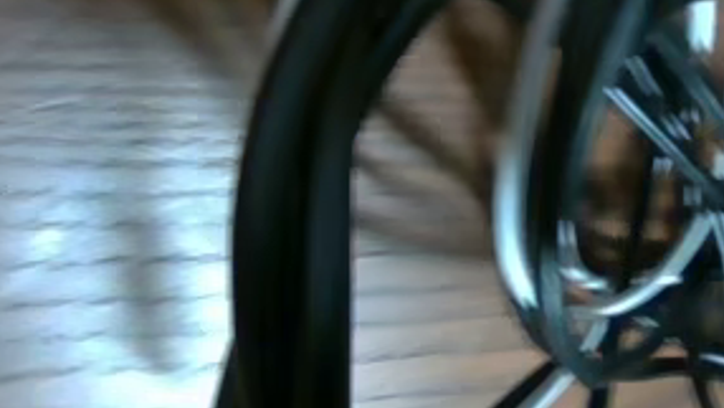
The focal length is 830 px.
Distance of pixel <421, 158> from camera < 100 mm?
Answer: no
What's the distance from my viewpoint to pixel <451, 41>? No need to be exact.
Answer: 142 mm
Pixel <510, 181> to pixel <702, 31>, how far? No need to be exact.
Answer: 48 mm
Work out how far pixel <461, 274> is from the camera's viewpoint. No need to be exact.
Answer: 165 mm
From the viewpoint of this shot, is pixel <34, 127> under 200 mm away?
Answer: yes
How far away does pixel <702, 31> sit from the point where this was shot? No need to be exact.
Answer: 150 mm
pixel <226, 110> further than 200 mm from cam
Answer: no
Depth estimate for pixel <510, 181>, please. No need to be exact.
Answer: 147 mm
